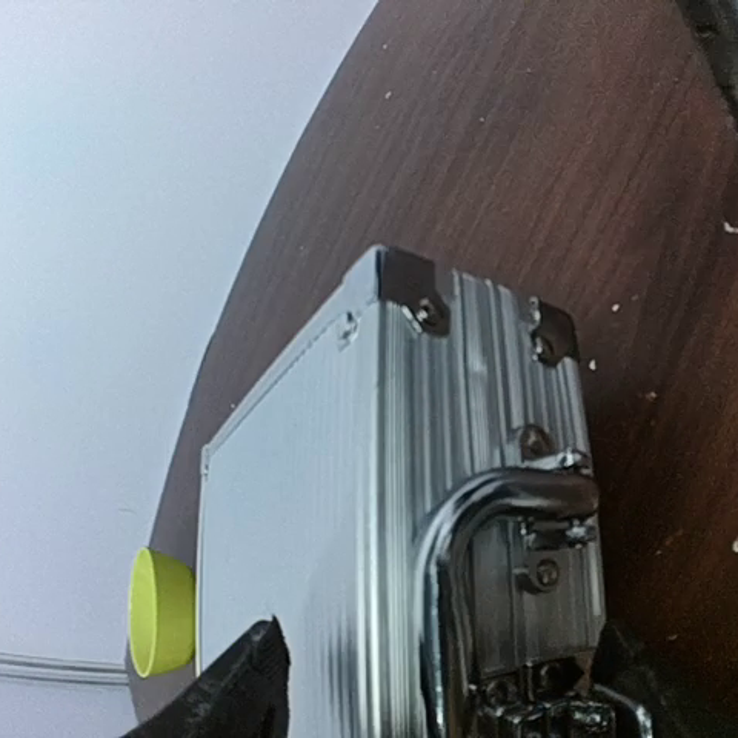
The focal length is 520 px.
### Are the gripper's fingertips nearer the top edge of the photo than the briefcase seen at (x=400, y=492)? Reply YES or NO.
NO

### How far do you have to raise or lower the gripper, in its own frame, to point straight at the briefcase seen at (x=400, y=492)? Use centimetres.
up 2.8

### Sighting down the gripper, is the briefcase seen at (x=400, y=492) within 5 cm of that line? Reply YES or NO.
YES

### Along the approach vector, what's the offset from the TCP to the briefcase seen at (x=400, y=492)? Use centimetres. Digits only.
1.6

